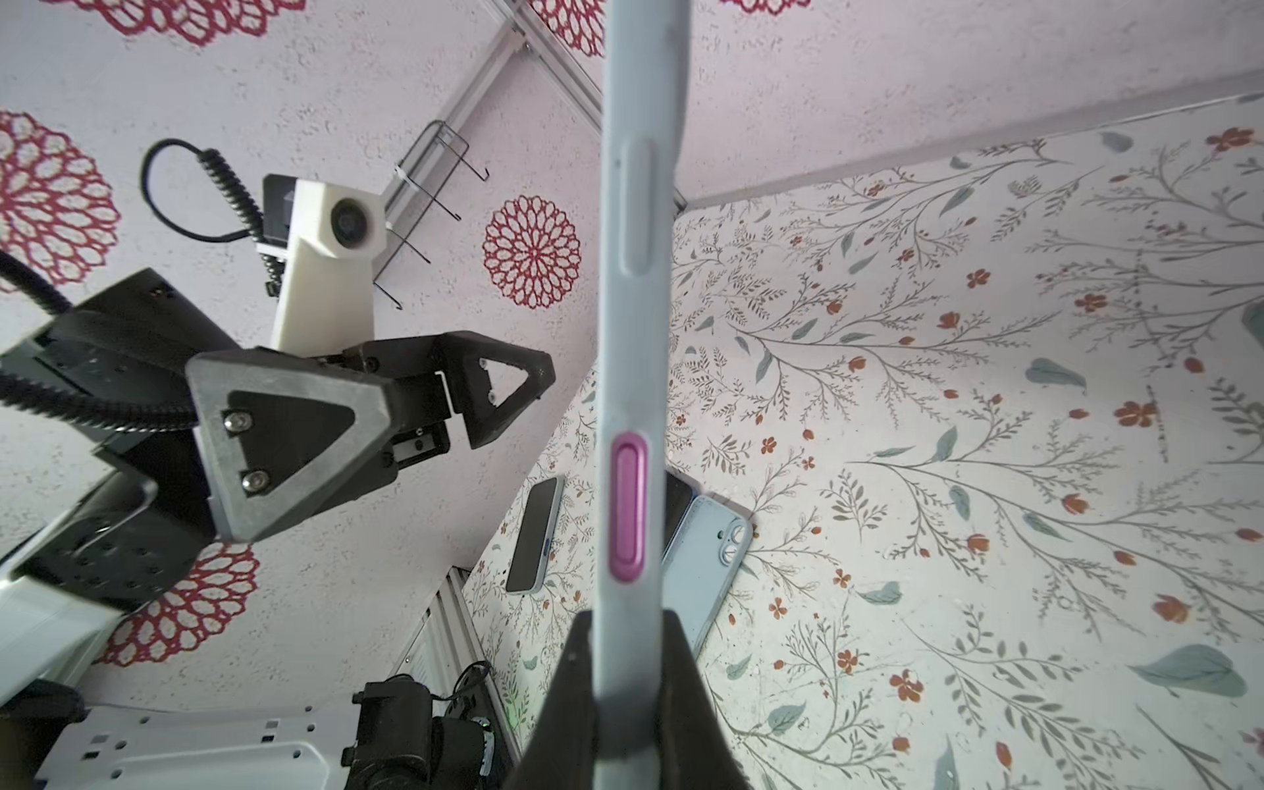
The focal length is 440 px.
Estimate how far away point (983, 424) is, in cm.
30.9
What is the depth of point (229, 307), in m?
0.553
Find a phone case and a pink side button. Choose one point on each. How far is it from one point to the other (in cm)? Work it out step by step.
Phone case: pixel (713, 538), depth ~ 41.7 cm
Pink side button: pixel (629, 451), depth ~ 6.1 cm
Offset in the image plane ~ 15.1 cm
Depth offset = 41.7 - 6.1 = 35.6 cm
Straight-line distance = sqrt(offset in the image plane**2 + depth offset**2) = sqrt(15.1**2 + 35.6**2) = 38.7 cm
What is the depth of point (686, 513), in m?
0.446
